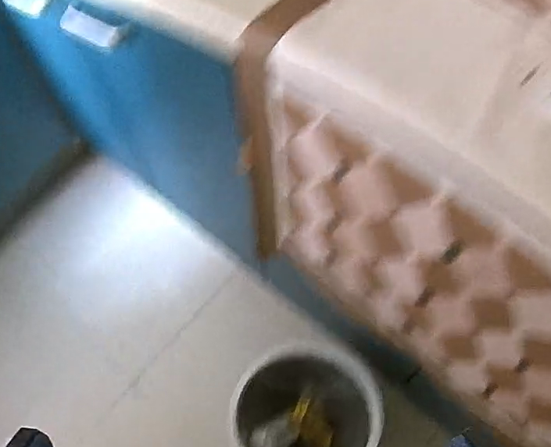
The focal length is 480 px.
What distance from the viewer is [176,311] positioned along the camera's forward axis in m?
1.057

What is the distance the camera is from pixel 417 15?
0.388m

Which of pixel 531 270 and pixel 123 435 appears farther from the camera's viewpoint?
pixel 123 435

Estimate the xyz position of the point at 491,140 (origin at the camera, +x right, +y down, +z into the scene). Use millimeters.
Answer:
(159, -65, 321)

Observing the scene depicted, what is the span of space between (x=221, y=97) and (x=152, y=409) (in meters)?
0.735

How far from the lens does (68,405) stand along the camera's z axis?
95.7 cm

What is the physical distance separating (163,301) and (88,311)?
0.192 m

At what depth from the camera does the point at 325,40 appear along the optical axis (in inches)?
14.53

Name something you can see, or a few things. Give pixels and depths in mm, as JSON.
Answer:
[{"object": "round white bin", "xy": [308, 421], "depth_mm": 804}, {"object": "pale tiled floor", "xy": [119, 310], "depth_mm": 1063}]

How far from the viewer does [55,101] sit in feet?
3.541

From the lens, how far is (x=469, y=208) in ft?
1.100

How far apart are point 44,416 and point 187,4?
956 mm

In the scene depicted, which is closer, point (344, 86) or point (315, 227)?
point (344, 86)

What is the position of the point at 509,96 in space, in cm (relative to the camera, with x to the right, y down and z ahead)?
(18.8, -10.8, 34.2)

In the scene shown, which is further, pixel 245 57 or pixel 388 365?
pixel 388 365

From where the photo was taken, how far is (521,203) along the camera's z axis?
301 mm

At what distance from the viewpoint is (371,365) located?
0.910 m

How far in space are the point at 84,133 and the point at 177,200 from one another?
361 mm
